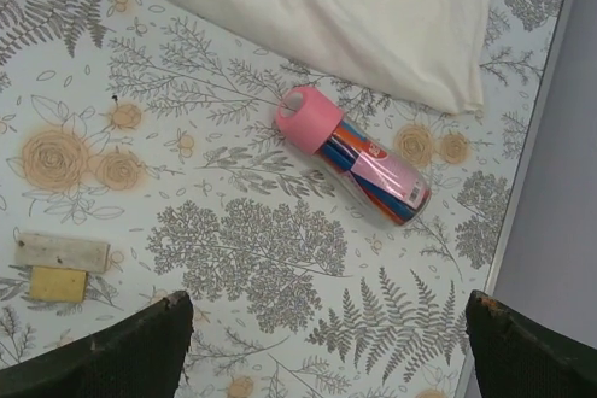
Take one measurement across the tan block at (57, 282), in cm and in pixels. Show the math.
True span: about 2.1 cm
Opposite edges: (56, 300), (59, 269)
Span in pixels = sqrt((59 - 56)^2 + (300 - 269)^2) = 31 px
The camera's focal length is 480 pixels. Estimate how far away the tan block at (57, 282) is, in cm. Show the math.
Depth = focal length * true span / span in pixels = 480 * 2.1 / 31 = 32.5 cm
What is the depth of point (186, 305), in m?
0.144
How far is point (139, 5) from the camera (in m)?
0.338
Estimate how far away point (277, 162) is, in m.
0.376
